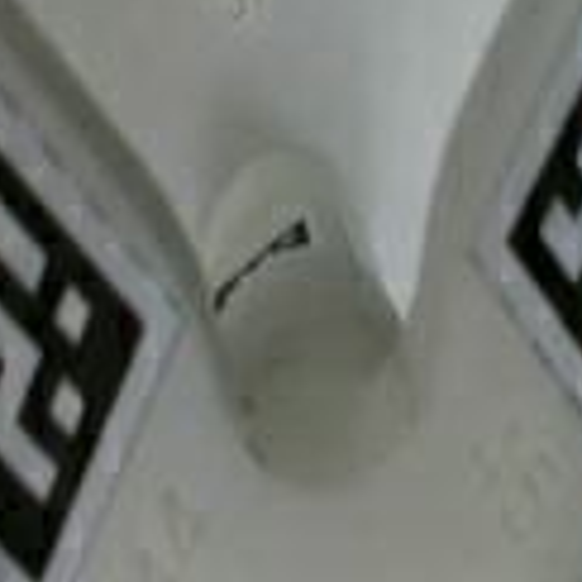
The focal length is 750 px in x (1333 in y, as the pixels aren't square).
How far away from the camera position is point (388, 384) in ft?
0.285

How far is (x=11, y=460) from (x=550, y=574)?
0.057 meters

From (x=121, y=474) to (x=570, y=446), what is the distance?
4.7cm

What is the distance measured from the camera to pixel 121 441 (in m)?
0.075

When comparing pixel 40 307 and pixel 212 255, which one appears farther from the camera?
pixel 212 255

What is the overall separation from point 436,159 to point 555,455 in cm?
11.0

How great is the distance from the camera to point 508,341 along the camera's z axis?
0.077m

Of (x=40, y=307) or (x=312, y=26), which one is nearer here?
(x=40, y=307)

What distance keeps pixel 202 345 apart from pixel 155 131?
10.9cm

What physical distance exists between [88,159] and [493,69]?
41 mm

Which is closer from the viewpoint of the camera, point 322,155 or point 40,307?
point 40,307

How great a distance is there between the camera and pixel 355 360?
0.097 m

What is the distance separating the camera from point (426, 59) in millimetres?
182

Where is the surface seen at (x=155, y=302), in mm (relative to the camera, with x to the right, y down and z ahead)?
(-13, 1, 74)

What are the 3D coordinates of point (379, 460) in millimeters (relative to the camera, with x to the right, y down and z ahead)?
(9, 10, 78)

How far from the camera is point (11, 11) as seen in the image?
0.072 metres

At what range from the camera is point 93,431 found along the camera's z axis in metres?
0.075

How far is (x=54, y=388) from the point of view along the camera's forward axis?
2.91 inches

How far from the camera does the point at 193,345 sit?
0.075 metres

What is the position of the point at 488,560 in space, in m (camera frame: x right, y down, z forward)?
(0.021, 0.016, 0.081)
